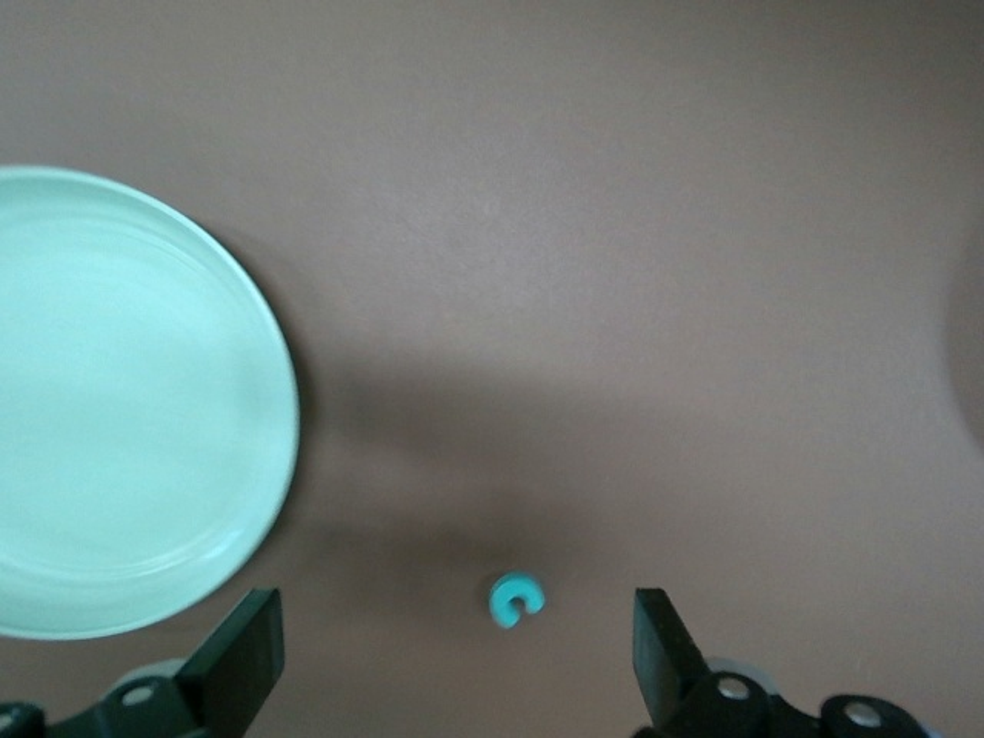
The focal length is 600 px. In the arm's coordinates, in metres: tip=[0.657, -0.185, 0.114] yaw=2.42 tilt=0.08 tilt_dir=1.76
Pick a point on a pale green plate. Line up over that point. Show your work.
Pale green plate: at (148, 391)
Going straight down, the gripper lands at: (458, 469)
Offset right in the image ≈ -0.139 m
Offset up in the image ≈ 0.044 m
Image right, in the arm's axes = (cos(yaw), sin(yaw)) = (cos(2.42), sin(2.42)) = (-0.751, 0.661)
Image up, in the arm's axes = (-sin(yaw), cos(yaw)) = (-0.661, -0.751)
Move = offset right × image right + offset up × image up = -0.139 × (-0.751, 0.661) + 0.044 × (-0.661, -0.751) = (0.075, -0.125) m
Target = tip + move = (0.657, -0.185) + (0.075, -0.125) = (0.732, -0.310) m
Distance to move = √(0.075² + (-0.125)²) = 0.146 m
Lined up before moving (within 0.02 m)? 0.146 ≥ 0.02, so no
